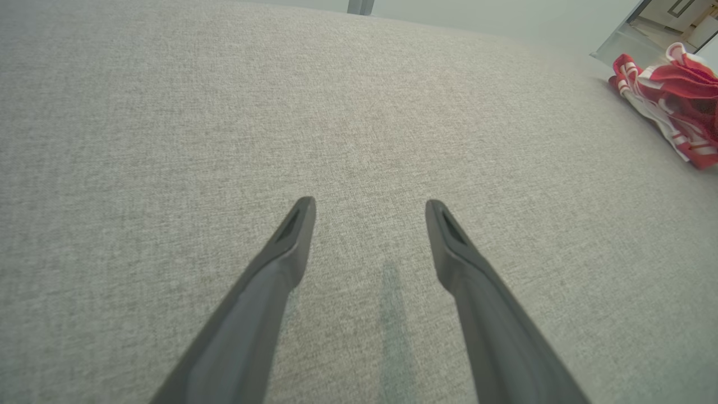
the surface at 652,366 behind the surface at 198,320 (depth) - 5 centimetres
the surface at 652,366 to the surface at 587,191 dist - 12 centimetres
measured distance the surface at 198,320 to the surface at 337,104 - 14 centimetres
distance camera to the surface at 69,88 - 14 centimetres
